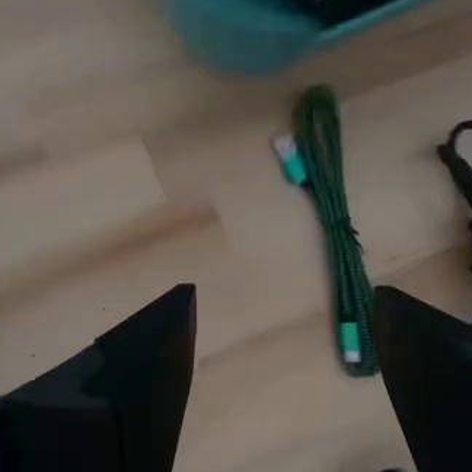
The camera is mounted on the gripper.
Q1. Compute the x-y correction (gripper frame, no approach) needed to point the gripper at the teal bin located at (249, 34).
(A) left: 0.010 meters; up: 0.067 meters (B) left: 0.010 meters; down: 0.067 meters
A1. (A) left: 0.010 meters; up: 0.067 meters

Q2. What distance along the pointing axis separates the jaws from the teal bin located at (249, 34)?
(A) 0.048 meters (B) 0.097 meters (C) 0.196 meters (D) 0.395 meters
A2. (C) 0.196 meters

